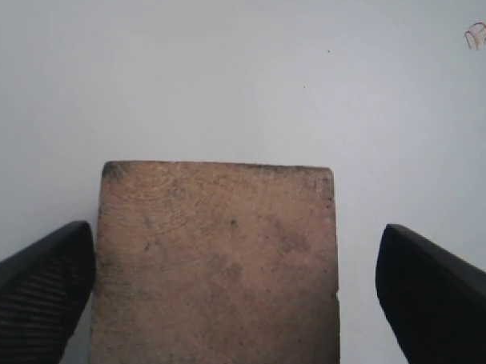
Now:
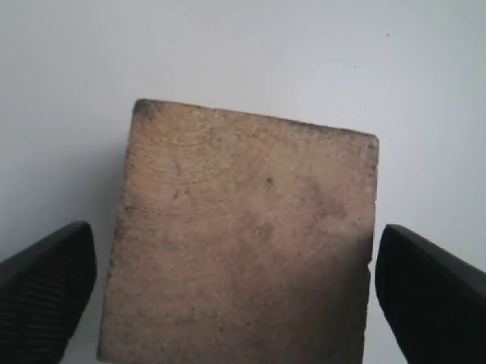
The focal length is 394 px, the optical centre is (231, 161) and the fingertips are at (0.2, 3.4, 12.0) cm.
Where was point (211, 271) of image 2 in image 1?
[186, 317]
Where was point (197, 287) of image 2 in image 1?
[174, 333]
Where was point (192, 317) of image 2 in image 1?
[172, 363]
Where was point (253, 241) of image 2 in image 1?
[223, 282]
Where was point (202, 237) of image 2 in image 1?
[175, 284]
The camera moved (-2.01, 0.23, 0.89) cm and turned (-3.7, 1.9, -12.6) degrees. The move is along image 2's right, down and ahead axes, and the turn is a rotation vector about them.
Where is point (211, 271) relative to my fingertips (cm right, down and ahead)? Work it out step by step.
In image 1: (186, 317)
Lens distortion: small
With the camera's turn undone = (186, 317) rotated by (3.7, -1.9, 12.6) degrees = (144, 275)
Shift in x = 144 - 211 = -67 px
Pixels from centre = 144 - 231 = -87 px
Depth = (focal length · move right - pixels from centre · move ahead) / shift = (394 · (-2.01) - (-87) · 0.89) / (-67) = (-791.94 - (-77.43)) / (-67) = -714.51 / (-67) = 10.7 cm
Right of the camera = (x - centre x) · depth / focal length = (211 - 231) · 10.7 / 394 = -0.5 cm
Down from the camera = (y - centre y) · depth / focal length = (271 - 161) · 10.7 / 394 = 3.0 cm
Offset = (right, down, depth) - fingertips = (-0.5, 3.0, 10.7) - (0.2, 3.4, 12.0) = (-0.7, -0.4, -1.3) cm
If I closed now, would that point be between the fingertips? yes
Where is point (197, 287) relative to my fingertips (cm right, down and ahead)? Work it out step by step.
In image 1: (174, 333)
Lens distortion: small
With the camera's turn undone = (174, 333) rotated by (3.7, -1.9, 12.6) degrees = (129, 287)
Shift in x = 129 - 197 = -68 px
Pixels from centre = 129 - 231 = -102 px
Depth = (focal length · move right - pixels from centre · move ahead) / shift = (394 · (-2.01) - (-102) · 0.89) / (-68) = (-791.94 - (-90.78)) / (-68) = -701.16 / (-68) = 10.3 cm
Right of the camera = (x - centre x) · depth / focal length = (197 - 231) · 10.3 / 394 = -0.9 cm
Down from the camera = (y - centre y) · depth / focal length = (287 - 161) · 10.3 / 394 = 3.3 cm
Offset = (right, down, depth) - fingertips = (-0.9, 3.3, 10.3) - (0.2, 3.4, 12.0) = (-1.1, -0.1, -1.7) cm
If I closed now, would that point be between the fingertips? yes
